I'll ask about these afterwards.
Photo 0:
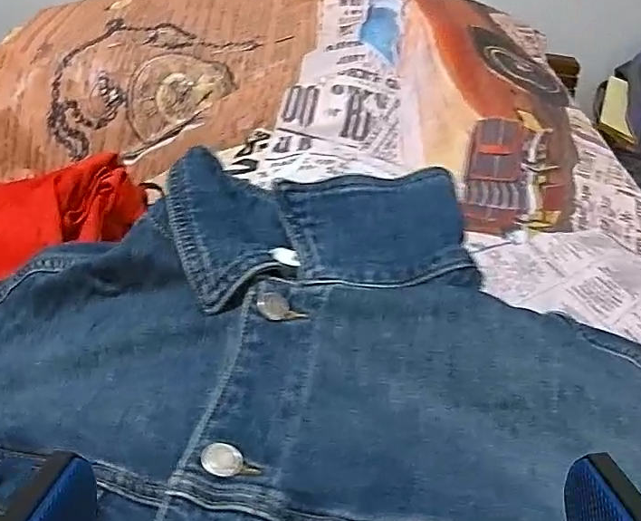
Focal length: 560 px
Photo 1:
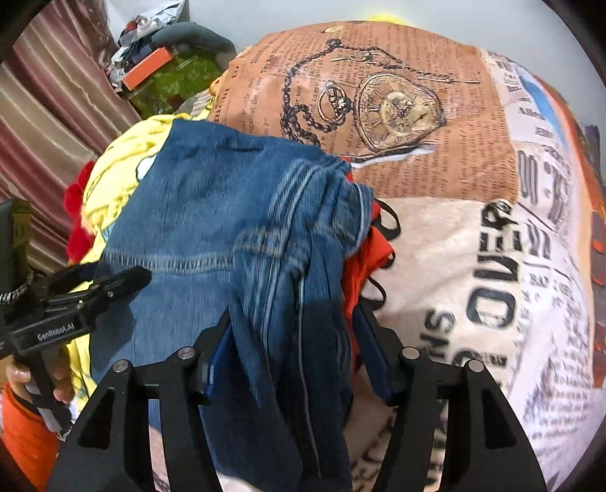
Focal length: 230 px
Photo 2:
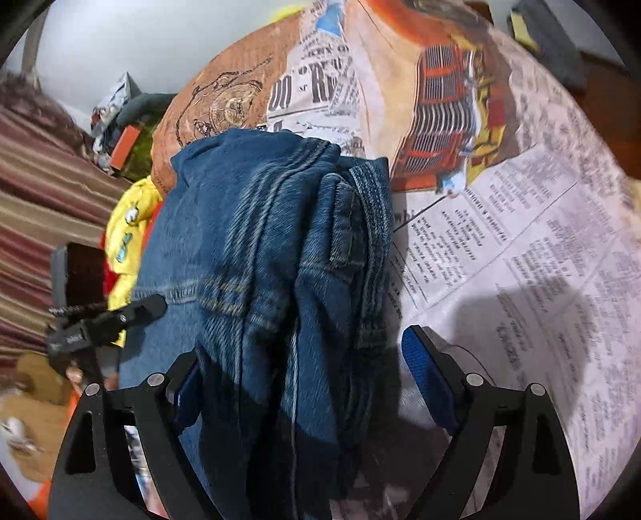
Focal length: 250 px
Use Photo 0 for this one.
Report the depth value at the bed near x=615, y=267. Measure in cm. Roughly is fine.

36 cm

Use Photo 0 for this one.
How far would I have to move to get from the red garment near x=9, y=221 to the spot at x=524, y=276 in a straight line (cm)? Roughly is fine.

42 cm

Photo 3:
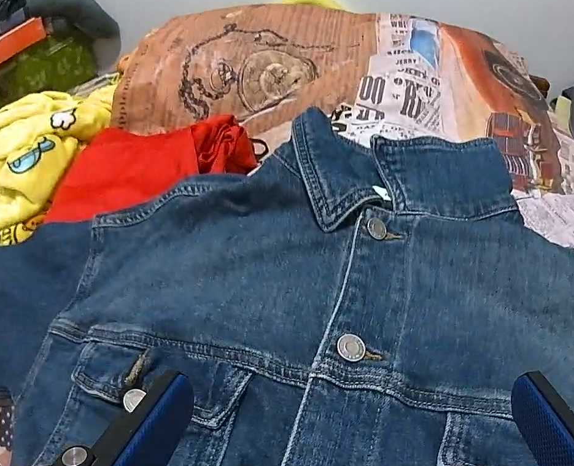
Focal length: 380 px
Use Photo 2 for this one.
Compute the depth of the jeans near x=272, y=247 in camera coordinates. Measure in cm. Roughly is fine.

9 cm

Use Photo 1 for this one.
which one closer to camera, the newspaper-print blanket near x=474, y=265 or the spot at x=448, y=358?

the spot at x=448, y=358

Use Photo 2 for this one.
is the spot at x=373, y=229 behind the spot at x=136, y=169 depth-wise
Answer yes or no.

no

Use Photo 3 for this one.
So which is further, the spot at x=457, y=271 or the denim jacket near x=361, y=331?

the spot at x=457, y=271

